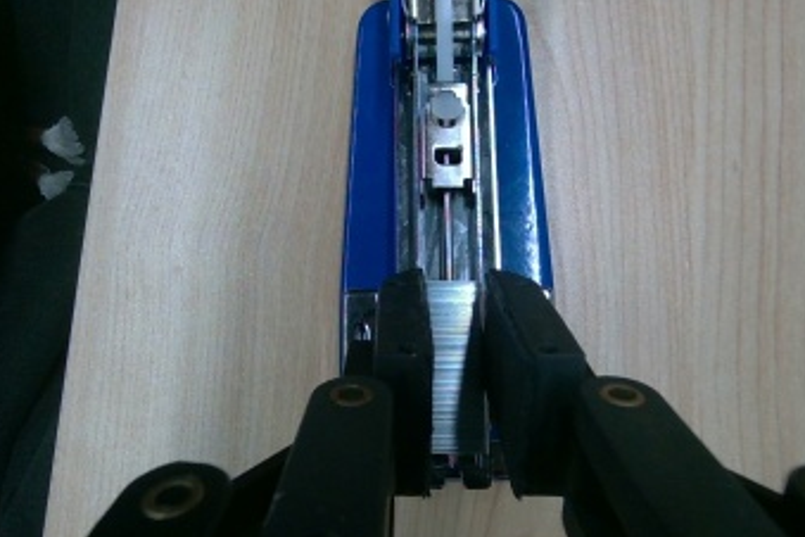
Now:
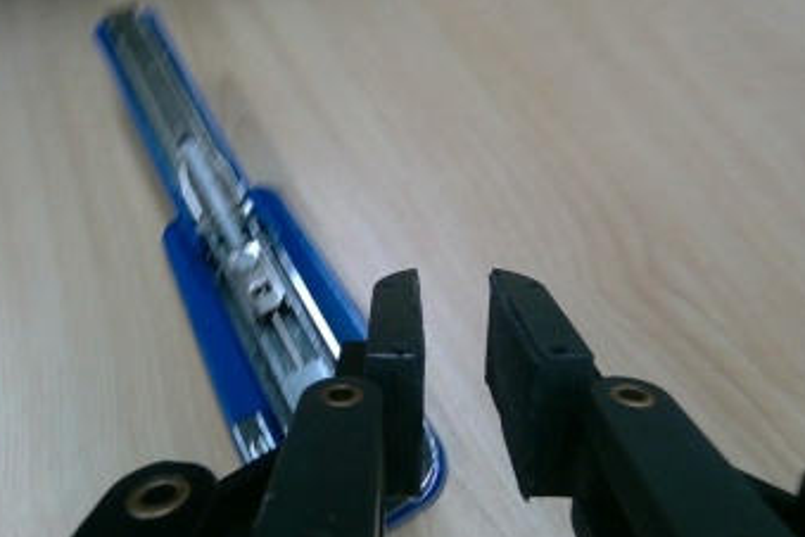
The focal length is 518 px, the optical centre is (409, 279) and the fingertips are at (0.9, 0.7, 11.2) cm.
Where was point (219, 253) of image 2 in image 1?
[419, 76]
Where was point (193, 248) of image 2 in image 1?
[392, 54]
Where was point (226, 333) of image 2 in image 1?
[384, 187]
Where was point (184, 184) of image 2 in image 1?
out of view
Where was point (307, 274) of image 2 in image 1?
[504, 158]
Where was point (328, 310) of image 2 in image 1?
[510, 210]
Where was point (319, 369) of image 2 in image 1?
[463, 287]
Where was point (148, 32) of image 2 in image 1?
out of view
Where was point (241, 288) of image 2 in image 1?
[425, 139]
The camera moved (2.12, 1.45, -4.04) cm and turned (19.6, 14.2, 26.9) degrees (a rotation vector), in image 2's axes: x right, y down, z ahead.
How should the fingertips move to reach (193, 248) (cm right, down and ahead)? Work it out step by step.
Same point in image 1: (392, 54)
Lens distortion: small
With the camera's turn undone = (392, 54) rotated by (-19.6, -14.2, -26.9) degrees = (210, 292)
Disparity in y = 292 - 248 = 44 px
Pixels from centre = 292 - 279 = 13 px
Depth = (focal length * move down - pixels from centre * move ahead) / disparity = (518 * 1.45 - 13 * (-4.04)) / 44 = (751.1 - (-52.52)) / 44 = 803.62 / 44 = 18.3 cm
Right of the camera = (x - centre x) * depth / focal length = (193 - 409) * 18.3 / 518 = -7.6 cm
Down from the camera = (y - centre y) * depth / focal length = (248 - 279) * 18.3 / 518 = -1.1 cm
From the fingertips = (right, down, depth) - fingertips = (-7.6, -1.1, 18.3) - (0.9, 0.7, 11.2) = (-8.5, -1.8, 7.1) cm
Would the fingertips close on that exact spot? no
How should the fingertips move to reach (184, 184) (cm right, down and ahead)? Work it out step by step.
Same point in image 1: out of view, so can't triangulate
Depth: about 17.7 cm
Right of the camera = (x - centre x) * depth / focal length = (184 - 409) * 17.7 / 518 = -7.7 cm
Down from the camera = (y - centre y) * depth / focal length = (184 - 279) * 17.7 / 518 = -3.2 cm
From the fingertips = (right, down, depth) - fingertips = (-7.7, -3.2, 17.7) - (0.9, 0.7, 11.2) = (-8.6, -3.9, 6.5) cm
Would the fingertips close on that exact spot? no
